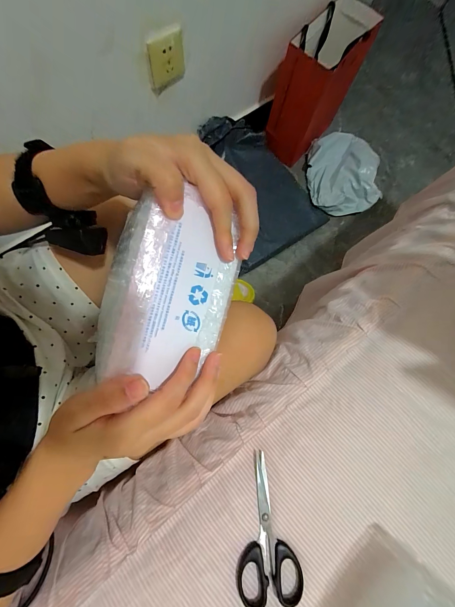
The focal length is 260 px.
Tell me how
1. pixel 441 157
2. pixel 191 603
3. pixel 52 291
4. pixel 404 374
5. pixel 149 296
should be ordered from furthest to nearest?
pixel 441 157
pixel 52 291
pixel 404 374
pixel 191 603
pixel 149 296

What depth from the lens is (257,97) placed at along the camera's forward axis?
3.140ft

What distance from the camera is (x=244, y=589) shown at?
0.250 meters

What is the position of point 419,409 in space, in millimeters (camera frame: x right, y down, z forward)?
(224, 124, 307)

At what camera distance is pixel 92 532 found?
291mm

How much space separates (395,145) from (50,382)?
138.4 centimetres

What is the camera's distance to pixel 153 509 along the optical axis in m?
0.280

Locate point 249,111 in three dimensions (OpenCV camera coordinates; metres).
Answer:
(0.078, -0.686, 0.971)

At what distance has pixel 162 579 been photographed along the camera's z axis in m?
0.250

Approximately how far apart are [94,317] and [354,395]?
15.03 inches

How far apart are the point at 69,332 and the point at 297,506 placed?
380mm

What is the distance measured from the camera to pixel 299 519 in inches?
10.80

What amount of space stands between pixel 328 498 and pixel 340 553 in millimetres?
50

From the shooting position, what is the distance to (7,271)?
35.4 cm

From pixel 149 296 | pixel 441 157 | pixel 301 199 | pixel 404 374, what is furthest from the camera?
pixel 441 157

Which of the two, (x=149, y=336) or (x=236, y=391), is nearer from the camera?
(x=149, y=336)

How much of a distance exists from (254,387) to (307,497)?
0.426ft

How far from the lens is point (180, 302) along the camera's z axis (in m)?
0.192

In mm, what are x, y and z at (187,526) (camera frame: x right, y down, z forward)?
(-43, 237, 268)

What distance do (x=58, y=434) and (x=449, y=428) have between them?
0.401 meters

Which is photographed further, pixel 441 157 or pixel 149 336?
pixel 441 157

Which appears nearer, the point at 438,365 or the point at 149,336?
the point at 149,336

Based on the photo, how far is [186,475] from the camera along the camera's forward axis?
295mm
